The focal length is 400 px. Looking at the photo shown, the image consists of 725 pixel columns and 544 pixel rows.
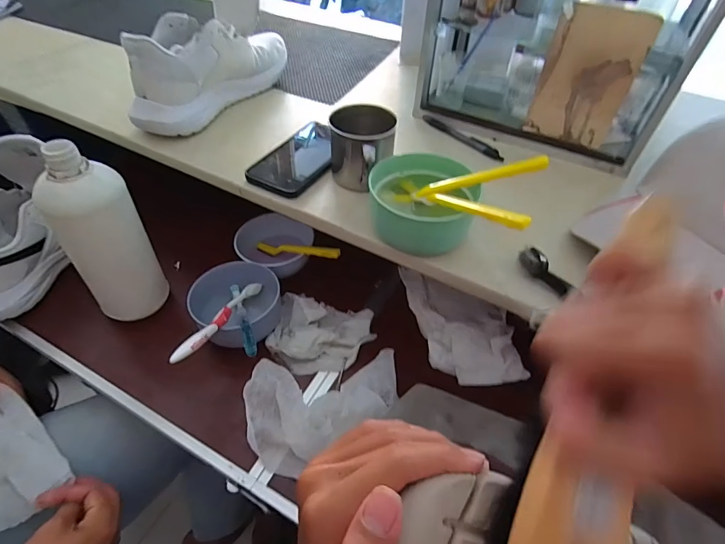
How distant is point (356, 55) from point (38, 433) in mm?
741

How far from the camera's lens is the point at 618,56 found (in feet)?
1.419

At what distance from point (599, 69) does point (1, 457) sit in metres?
0.791

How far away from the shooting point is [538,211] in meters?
0.528

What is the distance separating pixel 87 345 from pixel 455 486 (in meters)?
0.516

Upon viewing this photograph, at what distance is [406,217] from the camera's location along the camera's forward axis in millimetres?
376

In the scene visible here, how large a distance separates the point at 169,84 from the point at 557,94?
0.481 m

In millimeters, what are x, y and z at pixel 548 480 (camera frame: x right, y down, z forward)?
(84, 95, 178)

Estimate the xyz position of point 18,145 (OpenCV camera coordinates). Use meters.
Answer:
(-0.428, -0.156, 0.495)

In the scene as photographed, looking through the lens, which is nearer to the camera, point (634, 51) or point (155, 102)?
point (634, 51)

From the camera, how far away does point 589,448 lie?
0.171m

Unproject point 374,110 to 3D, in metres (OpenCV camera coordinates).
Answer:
(0.014, -0.186, 0.460)

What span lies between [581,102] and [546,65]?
62 millimetres

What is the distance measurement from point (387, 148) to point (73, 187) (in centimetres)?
32.4

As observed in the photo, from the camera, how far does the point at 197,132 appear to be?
54.5 centimetres

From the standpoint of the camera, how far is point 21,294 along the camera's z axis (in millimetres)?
511

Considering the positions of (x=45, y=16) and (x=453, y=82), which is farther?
(x=45, y=16)

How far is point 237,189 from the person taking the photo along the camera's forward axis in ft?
1.579

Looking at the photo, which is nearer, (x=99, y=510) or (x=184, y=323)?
(x=99, y=510)

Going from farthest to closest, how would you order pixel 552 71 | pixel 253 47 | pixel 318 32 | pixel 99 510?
pixel 318 32 > pixel 253 47 > pixel 552 71 > pixel 99 510

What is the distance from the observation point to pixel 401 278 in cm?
55.7

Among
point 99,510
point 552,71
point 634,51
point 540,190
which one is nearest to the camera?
point 99,510

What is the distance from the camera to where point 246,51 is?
574 millimetres
